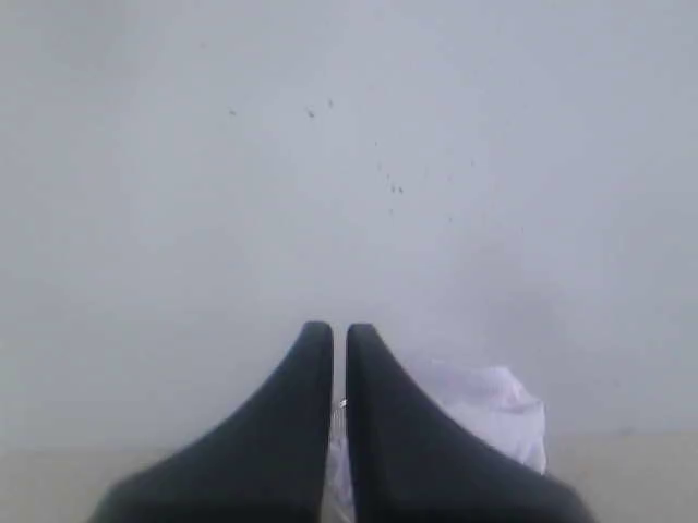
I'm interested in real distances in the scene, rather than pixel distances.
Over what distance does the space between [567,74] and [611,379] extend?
37.9 cm

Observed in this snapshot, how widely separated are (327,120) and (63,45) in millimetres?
286

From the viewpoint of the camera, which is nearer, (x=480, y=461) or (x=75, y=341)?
(x=480, y=461)

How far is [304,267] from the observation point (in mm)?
652

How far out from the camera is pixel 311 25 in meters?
0.573

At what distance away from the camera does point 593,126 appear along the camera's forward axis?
0.616 metres

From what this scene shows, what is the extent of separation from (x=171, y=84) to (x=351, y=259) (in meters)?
0.283

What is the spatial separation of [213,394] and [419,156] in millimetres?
391

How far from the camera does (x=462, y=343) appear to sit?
66.9 centimetres

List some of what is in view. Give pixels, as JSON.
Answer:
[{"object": "T-shirt", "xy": [485, 409]}]

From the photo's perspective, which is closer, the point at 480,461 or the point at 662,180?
the point at 480,461

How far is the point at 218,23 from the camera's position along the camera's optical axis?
1.863 ft

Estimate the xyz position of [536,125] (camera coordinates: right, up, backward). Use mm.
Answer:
(217, 128, -618)

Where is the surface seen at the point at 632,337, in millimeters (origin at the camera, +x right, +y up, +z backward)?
(354, -124, -672)

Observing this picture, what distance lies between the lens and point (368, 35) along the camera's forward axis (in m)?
0.577

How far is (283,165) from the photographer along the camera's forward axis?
62.7 cm

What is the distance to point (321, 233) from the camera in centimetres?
64.5

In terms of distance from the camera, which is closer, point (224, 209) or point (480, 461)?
point (480, 461)
